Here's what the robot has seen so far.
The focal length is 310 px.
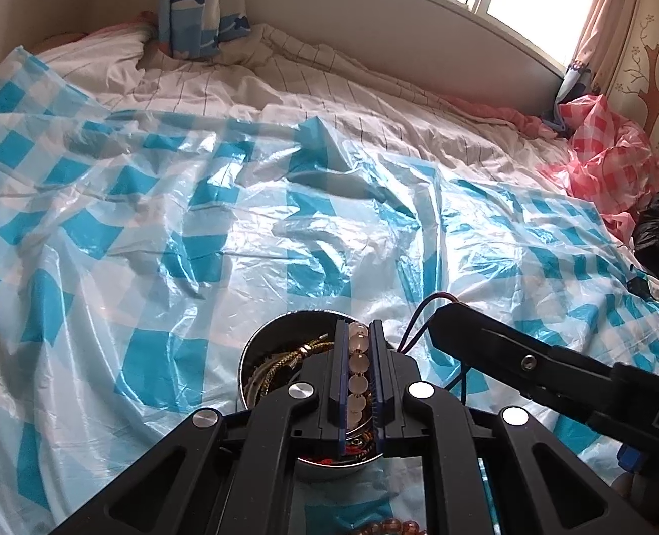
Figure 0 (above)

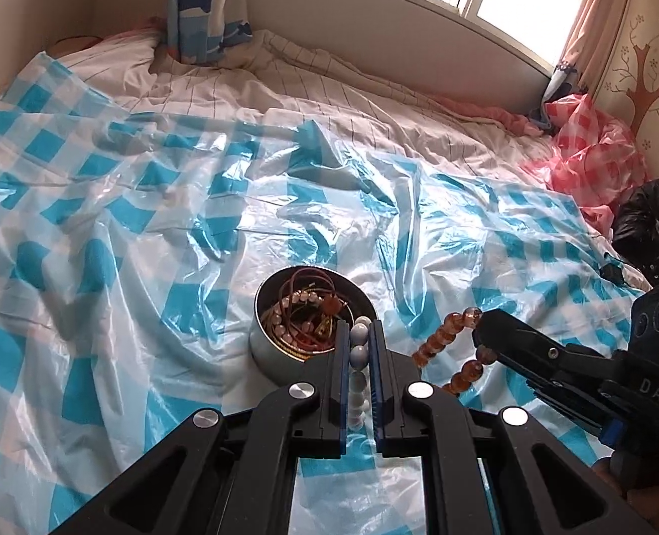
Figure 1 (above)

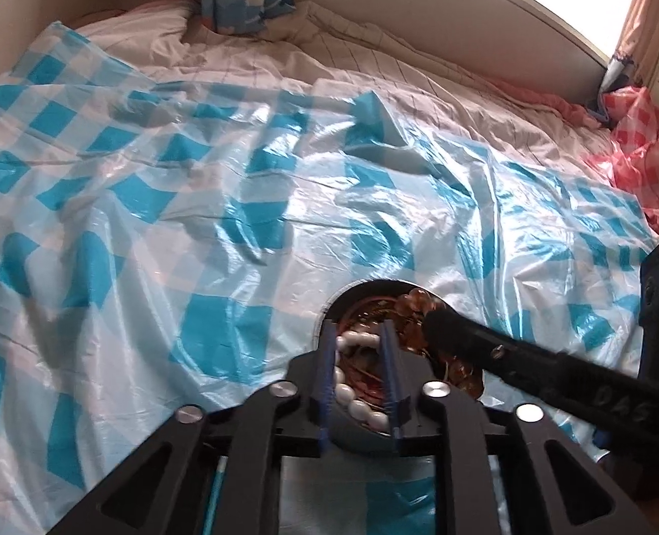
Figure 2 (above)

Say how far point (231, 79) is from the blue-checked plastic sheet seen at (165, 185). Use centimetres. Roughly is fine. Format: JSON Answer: {"answer_cm": 32}
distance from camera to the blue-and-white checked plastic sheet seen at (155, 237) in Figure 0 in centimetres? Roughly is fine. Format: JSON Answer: {"answer_cm": 25}
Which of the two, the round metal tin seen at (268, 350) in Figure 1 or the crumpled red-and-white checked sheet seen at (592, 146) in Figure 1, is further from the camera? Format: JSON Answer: {"answer": "crumpled red-and-white checked sheet"}
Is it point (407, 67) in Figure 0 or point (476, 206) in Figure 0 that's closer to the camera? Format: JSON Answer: {"answer": "point (476, 206) in Figure 0"}
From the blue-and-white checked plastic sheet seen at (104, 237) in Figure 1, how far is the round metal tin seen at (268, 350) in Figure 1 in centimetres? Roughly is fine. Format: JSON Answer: {"answer_cm": 19}
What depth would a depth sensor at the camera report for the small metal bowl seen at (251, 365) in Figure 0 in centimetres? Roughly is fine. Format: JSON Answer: {"answer_cm": 16}
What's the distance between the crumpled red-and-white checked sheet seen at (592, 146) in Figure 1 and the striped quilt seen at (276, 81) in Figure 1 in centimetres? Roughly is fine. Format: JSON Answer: {"answer_cm": 112}
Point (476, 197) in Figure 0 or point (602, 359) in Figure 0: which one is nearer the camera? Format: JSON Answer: {"answer": "point (602, 359) in Figure 0"}
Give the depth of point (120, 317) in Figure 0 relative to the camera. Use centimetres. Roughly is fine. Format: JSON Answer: {"answer_cm": 18}
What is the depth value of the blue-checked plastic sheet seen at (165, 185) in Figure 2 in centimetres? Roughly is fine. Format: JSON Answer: {"answer_cm": 26}
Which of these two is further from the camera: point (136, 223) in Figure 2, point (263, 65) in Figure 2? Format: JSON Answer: {"answer": "point (263, 65) in Figure 2"}
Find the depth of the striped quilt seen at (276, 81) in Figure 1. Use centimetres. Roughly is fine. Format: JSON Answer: {"answer_cm": 79}
